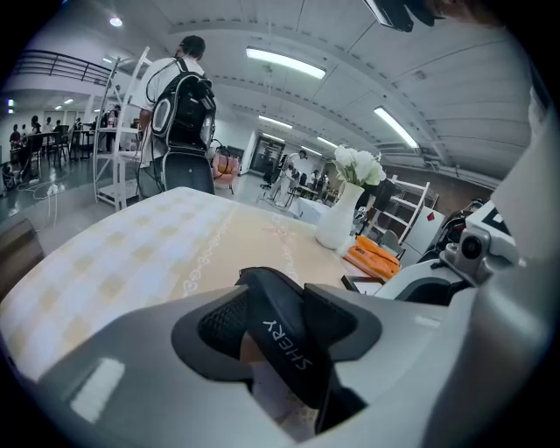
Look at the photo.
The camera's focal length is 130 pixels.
Operator: Tell me the distance from the viewpoint to the point at [283, 234]. Report lengths in m. Answer in JSON.
Robot: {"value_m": 0.38}
Operator: Work out how far the point at [246, 159] is from the camera's viewpoint. Report lengths in m. Answer in JSON.
Robot: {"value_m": 4.88}
Operator: does the point at [382, 137] sit closer to the lens than the point at [305, 115] does
Answer in JSON.
Robot: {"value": true}
Operator: Of the point at [227, 186] and the point at [310, 109], which has the smaller depth? Answer in JSON.
Robot: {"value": "point at [310, 109]"}
Operator: Give the depth of the point at [220, 168] relative to the camera. Report lengths in m. Answer in JSON.
Robot: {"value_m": 3.00}
Operator: The point at [382, 137] to the point at [246, 159], how far? Report lengths in m. Answer in JSON.
Robot: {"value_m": 4.62}
